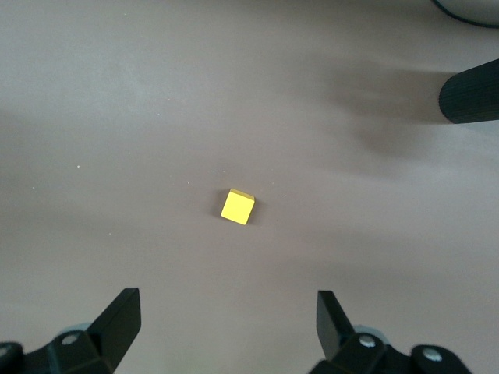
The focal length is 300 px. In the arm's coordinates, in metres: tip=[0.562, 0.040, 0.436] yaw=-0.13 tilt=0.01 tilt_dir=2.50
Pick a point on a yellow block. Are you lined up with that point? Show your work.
Yellow block: at (239, 202)
Going straight down, the gripper lands at: (245, 196)
Error right in the image ~ -0.010 m
Error up in the image ~ -0.010 m
Image right, in the arm's axes = (cos(yaw), sin(yaw)) = (cos(-0.13), sin(-0.13)) = (0.992, -0.130)
Image up, in the arm's axes = (-sin(yaw), cos(yaw)) = (0.130, 0.992)
Move = error right * image right + error up * image up = -0.010 * (0.992, -0.130) + (-0.010) * (0.130, 0.992) = (-0.011, -0.009) m
Target = tip + move = (0.562, 0.040) + (-0.011, -0.009) = (0.551, 0.031) m
Length of the move = sqrt((-0.011)**2 + (-0.009)**2) = 0.014 m
Lined up (within 0.02 m)? 0.014 < 0.02, so yes
